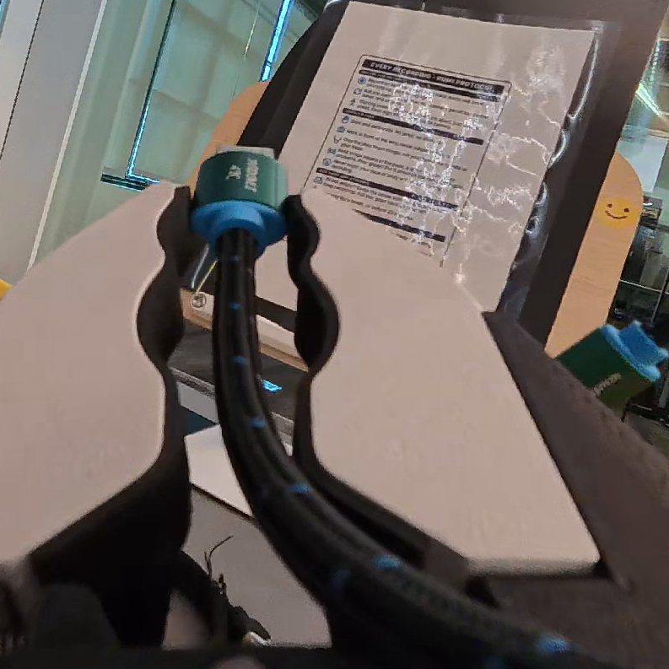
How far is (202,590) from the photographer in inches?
16.06

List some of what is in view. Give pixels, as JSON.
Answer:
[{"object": "black braided HDMI cable", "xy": [249, 347]}]

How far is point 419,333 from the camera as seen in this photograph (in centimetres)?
9.4

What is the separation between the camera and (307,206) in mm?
116

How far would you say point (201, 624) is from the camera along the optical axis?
0.394 meters
